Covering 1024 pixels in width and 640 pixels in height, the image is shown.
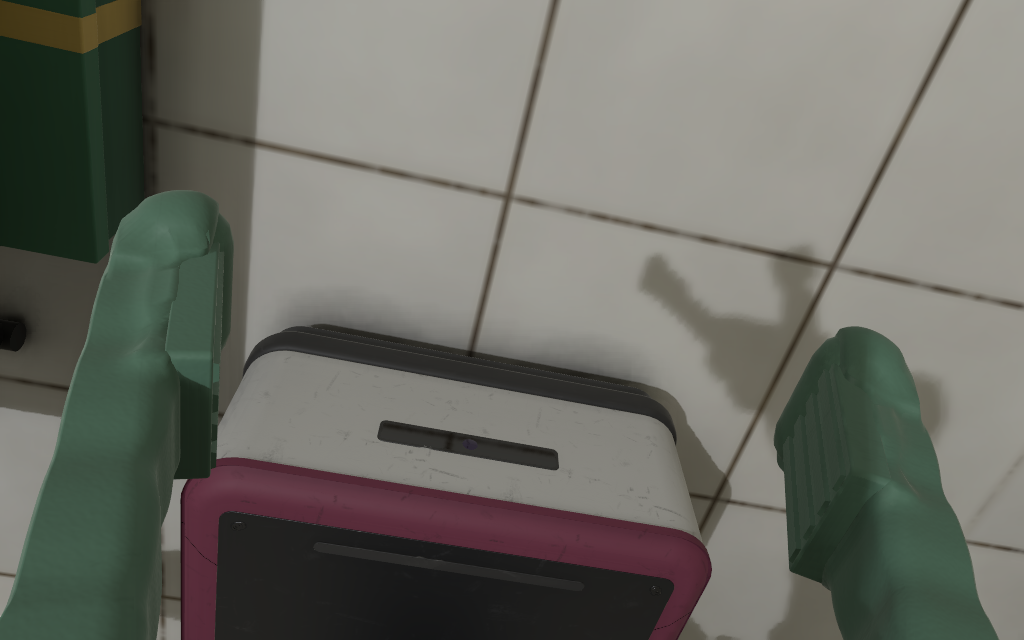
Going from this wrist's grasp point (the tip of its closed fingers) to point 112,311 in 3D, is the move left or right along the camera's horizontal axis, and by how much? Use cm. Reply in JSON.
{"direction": "left", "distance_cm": 5.4}

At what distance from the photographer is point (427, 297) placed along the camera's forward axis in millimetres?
700

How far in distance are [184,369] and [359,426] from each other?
484 millimetres

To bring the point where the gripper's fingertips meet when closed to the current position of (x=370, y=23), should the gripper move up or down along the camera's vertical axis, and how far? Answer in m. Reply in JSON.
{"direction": "up", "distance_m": 0.228}

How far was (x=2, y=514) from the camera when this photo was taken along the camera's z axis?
845mm

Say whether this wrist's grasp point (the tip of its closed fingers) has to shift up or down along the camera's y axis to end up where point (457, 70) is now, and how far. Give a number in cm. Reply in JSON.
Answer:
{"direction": "up", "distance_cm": 19.8}

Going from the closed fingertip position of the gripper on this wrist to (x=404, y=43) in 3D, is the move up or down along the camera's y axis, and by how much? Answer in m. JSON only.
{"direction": "up", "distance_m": 0.215}

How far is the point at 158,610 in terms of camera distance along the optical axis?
7.9cm

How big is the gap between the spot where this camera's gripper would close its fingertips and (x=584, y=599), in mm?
469

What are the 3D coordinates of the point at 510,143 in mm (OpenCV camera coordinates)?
(-1, -146, 623)

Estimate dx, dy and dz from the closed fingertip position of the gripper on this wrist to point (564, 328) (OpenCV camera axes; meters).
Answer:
(0.048, 0.006, 0.582)

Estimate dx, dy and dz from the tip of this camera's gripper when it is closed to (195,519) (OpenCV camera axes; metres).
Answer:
(-0.219, 0.135, 0.381)

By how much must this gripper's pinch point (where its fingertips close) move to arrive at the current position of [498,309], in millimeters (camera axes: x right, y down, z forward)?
(-15, -11, 571)

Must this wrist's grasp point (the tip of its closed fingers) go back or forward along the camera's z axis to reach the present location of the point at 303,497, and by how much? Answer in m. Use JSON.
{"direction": "forward", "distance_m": 0.372}

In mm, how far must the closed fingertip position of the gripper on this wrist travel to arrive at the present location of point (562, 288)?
562

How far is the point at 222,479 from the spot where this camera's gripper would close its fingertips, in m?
0.427

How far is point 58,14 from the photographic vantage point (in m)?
0.477

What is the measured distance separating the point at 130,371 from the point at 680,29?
1.859ft

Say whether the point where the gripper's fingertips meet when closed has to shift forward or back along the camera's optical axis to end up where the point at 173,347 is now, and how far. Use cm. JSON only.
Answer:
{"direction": "back", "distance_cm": 4.3}

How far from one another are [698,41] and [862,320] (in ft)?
1.033
